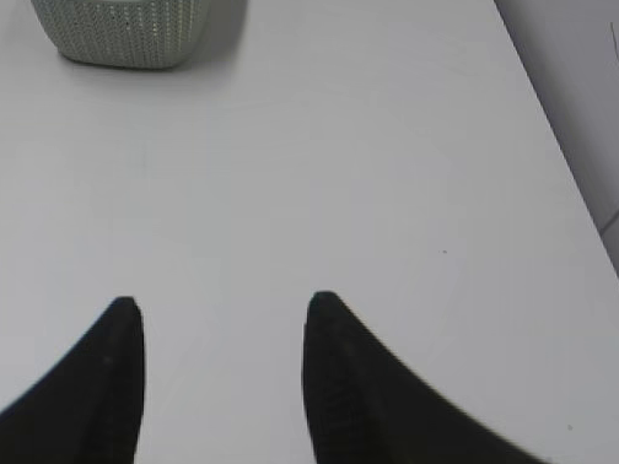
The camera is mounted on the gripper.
If I want the jaws centered on the basket at column 114, row 4 vertically in the wrist view, how far up or down do I go? In millimeters, please. No need to be exact. Spell it out.
=> up: thirty millimetres
Sideways, where's the basket at column 114, row 4 compared to the fingertips? In millimeters, please. No need to be exact. Spell it out.
=> left: seventy-six millimetres
Along the line the hand is pointing, how far ahead of the fingertips does the basket at column 114, row 4 lie? In millimeters, please. No need to be exact. Spell it out.
=> three hundred seventy-seven millimetres
